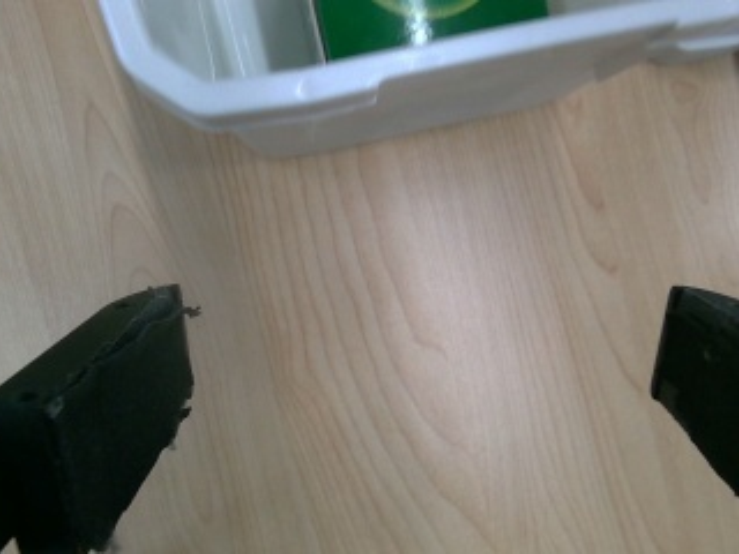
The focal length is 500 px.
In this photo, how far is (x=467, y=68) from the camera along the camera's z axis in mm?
120

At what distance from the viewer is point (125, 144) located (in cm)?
22.7

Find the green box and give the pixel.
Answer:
[423,19]

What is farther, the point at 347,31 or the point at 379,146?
the point at 379,146

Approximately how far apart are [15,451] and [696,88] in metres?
0.305

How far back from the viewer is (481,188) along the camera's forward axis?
9.56 inches

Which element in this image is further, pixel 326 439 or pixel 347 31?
pixel 326 439

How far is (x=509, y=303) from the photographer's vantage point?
0.814 ft

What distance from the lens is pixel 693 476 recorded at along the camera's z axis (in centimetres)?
26.4

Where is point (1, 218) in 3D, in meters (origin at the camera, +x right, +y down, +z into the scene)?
(-0.163, -0.026, 0.224)

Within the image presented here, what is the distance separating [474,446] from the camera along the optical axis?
0.251 m

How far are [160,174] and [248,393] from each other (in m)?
0.109

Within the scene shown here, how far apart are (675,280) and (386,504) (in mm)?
187

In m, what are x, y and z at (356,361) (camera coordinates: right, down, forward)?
(-0.006, 0.041, 0.243)

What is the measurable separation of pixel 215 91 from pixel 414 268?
14.8cm

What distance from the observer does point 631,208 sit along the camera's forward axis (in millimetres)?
251

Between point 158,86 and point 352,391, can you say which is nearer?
point 158,86

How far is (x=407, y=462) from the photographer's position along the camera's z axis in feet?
0.815
